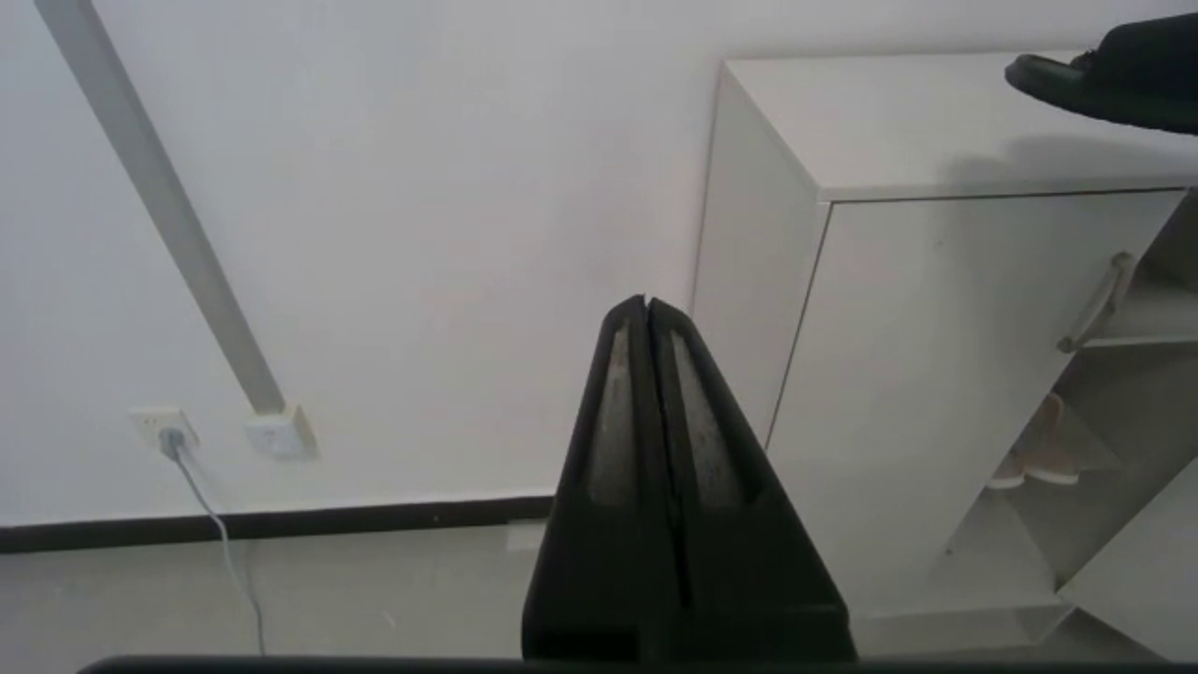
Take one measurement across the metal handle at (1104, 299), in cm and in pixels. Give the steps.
True size ≈ 9.6 cm
Edge pixels: (1071, 353), (1133, 254)
Size in the image = √((1133 − 1071)² + (353 − 254)²) = 117 px
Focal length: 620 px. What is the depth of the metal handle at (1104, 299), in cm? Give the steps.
Depth = focal length × true size / size in the image = 620 × 9.6 / 117 = 50.9 cm
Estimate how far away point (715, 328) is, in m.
0.730
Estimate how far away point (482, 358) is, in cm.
91.0
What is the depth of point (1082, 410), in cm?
88.9
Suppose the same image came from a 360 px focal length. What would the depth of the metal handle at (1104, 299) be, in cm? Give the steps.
Depth = focal length × true size / size in the image = 360 × 9.6 / 117 = 29.5 cm
